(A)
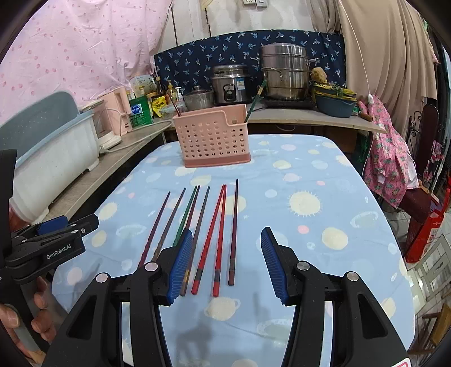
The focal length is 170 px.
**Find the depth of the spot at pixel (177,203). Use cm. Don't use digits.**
Thirty-six centimetres

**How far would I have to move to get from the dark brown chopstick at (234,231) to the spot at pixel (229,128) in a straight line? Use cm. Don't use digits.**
Twenty-five centimetres

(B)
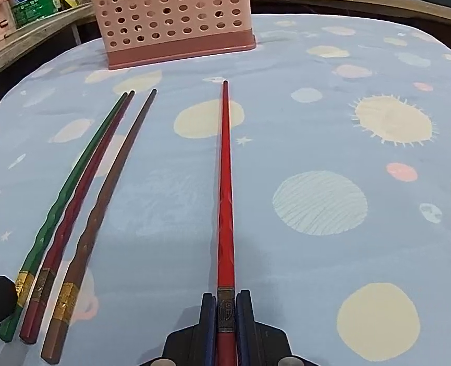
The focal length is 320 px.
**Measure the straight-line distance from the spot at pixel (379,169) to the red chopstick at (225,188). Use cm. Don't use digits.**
Nine centimetres

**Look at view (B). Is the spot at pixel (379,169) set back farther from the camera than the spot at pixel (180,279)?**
Yes

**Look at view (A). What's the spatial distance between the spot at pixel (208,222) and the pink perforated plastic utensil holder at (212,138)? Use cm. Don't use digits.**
Twenty-two centimetres

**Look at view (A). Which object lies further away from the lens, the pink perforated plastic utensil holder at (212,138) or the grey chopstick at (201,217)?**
The pink perforated plastic utensil holder

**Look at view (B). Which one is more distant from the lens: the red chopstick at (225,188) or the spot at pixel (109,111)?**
The spot at pixel (109,111)

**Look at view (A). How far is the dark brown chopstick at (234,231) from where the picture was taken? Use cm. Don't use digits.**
Twenty-eight centimetres

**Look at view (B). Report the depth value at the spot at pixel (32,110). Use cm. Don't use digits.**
Thirty-three centimetres

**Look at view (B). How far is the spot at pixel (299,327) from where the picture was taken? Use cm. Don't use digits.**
Eleven centimetres

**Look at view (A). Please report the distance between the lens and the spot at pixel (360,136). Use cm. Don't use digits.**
Seventy-two centimetres

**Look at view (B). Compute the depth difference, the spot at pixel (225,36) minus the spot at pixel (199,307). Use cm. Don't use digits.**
Twenty-two centimetres

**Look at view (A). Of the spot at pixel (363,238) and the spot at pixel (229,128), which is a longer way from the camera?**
The spot at pixel (229,128)

